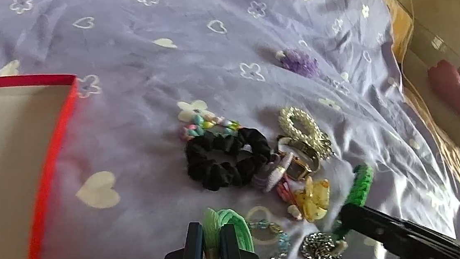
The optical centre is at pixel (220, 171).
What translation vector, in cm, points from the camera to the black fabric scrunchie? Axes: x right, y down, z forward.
0.5, 0.7, 21.9

